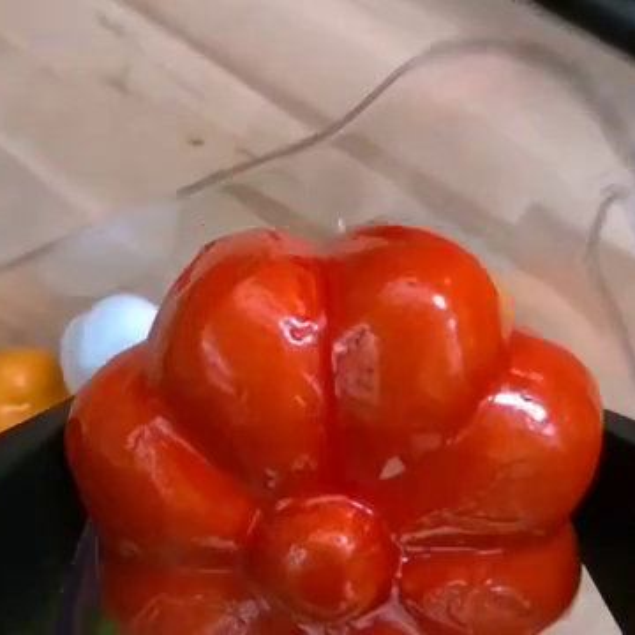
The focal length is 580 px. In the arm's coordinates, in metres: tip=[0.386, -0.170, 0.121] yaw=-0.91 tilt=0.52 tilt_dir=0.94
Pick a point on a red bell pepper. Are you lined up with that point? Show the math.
Red bell pepper: pixel (332, 406)
Where the gripper would land: (326, 418)
Offset right in the image ≈ 0.003 m
Offset up in the image ≈ 0.003 m
Image right, in the arm's axes = (cos(yaw), sin(yaw)) = (cos(-0.91), sin(-0.91)) = (0.614, -0.790)
Image up, in the arm's axes = (-sin(yaw), cos(yaw)) = (0.790, 0.614)
Move = offset right × image right + offset up × image up = 0.003 × (0.614, -0.790) + 0.003 × (0.790, 0.614) = (0.004, -0.001) m
Target = tip + move = (0.386, -0.170) + (0.004, -0.001) = (0.390, -0.171) m
Length of the move = √(0.004² + (-0.001)²) = 0.004 m
Lined up (within 0.02 m)? 0.004 < 0.02, so yes
